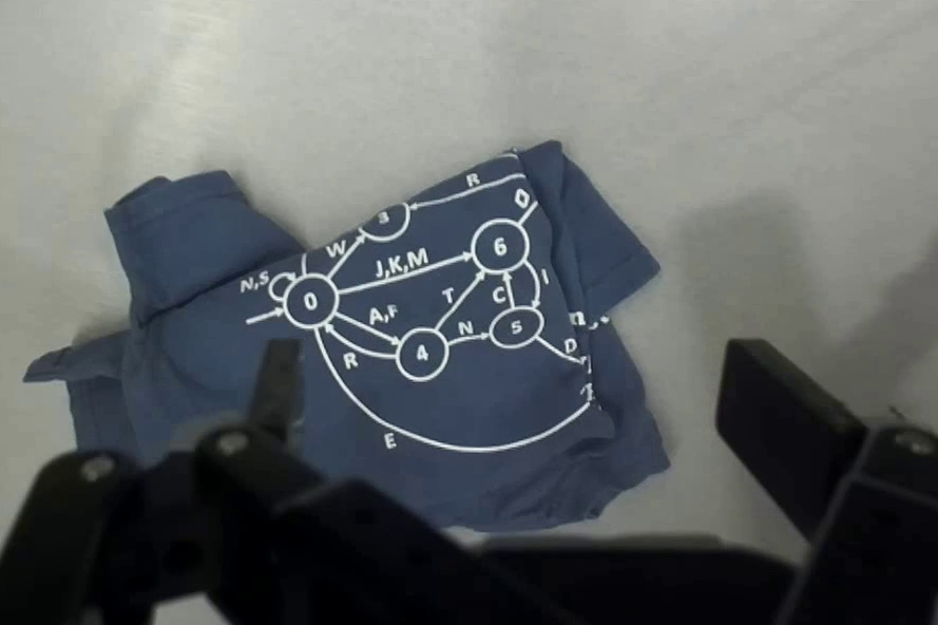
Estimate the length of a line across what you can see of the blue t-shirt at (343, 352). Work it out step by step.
True size ≈ 31.3 cm
Endpoints: (30, 381), (612, 329)
Apparent size = √((612 - 30)² + (381 - 329)²) = 584 px
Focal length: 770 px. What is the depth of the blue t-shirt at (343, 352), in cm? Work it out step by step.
Distance from the camera = focal length · true size / apparent size = 770 · 31.3 / 584 = 41.3 cm
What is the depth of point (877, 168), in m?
0.398
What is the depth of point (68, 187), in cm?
44.7
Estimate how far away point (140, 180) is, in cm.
44.1
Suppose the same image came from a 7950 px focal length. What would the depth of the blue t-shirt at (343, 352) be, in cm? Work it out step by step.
Distance from the camera = focal length · true size / apparent size = 7950 · 31.3 / 584 = 426.1 cm
